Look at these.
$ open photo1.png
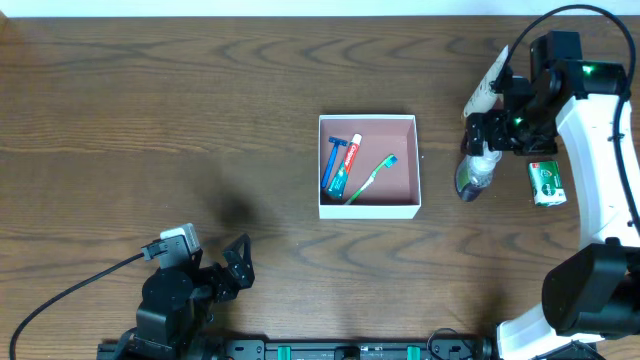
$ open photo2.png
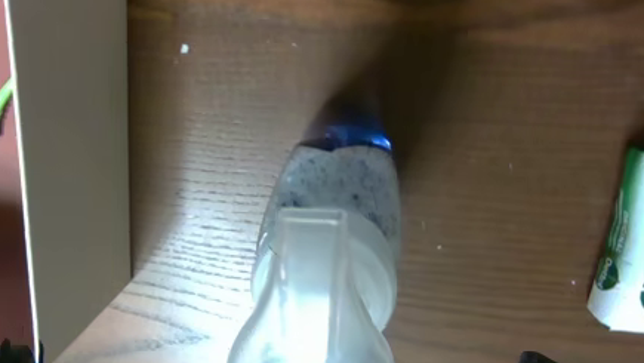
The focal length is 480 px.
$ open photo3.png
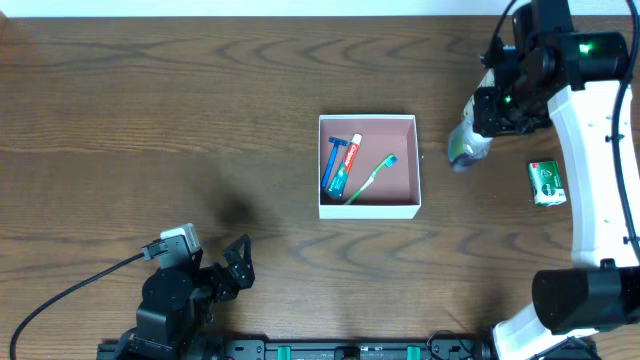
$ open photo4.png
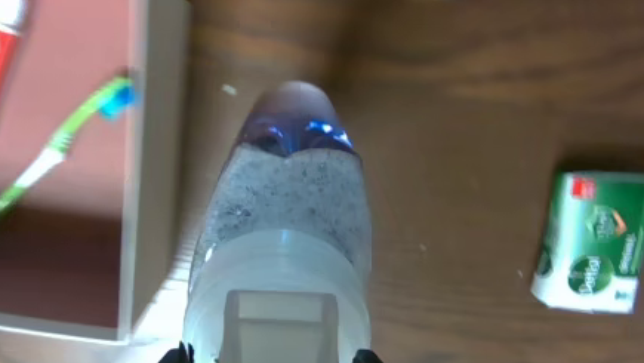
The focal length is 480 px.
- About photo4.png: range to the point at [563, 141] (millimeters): 325
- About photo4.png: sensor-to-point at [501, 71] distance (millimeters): 315
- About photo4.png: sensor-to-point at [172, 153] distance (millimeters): 297
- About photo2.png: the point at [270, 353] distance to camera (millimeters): 92
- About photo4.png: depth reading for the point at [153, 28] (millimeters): 229
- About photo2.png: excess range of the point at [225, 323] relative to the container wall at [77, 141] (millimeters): 83
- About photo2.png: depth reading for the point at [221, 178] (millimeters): 258
